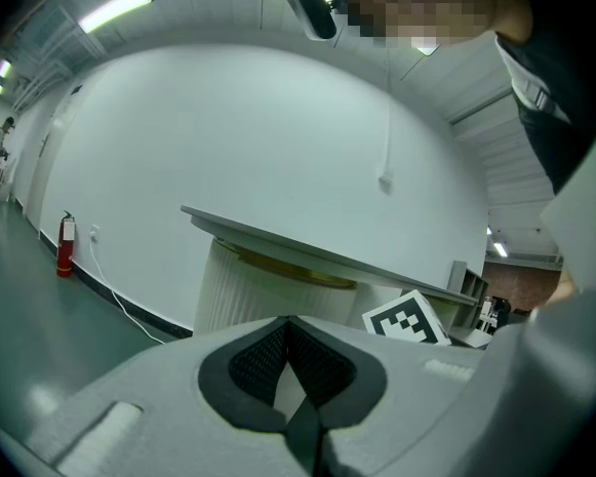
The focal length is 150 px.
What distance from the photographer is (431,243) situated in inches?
37.38

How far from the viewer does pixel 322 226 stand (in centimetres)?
80.3

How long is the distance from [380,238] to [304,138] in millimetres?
719

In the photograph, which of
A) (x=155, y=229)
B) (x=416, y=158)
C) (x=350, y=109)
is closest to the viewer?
(x=155, y=229)

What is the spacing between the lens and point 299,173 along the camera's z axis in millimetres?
778

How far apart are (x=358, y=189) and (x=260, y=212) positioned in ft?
1.845

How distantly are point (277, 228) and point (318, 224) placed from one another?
0.213 m

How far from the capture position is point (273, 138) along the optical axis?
751 mm

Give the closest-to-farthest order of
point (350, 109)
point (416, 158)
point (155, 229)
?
point (155, 229) → point (350, 109) → point (416, 158)

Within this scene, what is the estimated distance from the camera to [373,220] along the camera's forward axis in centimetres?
85.5

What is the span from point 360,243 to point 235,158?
32.29 inches

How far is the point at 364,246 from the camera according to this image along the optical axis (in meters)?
0.848

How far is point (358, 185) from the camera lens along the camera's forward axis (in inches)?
32.90

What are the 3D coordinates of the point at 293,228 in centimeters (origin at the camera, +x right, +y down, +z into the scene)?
(-2.1, -5.2, 77.8)

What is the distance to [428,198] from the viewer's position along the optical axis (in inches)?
37.03

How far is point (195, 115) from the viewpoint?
66.9 cm

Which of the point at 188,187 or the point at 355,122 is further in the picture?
the point at 355,122

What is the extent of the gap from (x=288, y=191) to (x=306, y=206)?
4.68 inches

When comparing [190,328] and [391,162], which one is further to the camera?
[391,162]

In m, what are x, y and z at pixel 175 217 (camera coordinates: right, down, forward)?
(-0.636, -0.110, 0.676)

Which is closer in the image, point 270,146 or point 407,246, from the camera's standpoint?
point 270,146

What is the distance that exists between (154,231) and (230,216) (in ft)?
1.490

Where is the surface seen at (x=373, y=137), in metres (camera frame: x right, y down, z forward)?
(0.497, -0.654, 0.856)
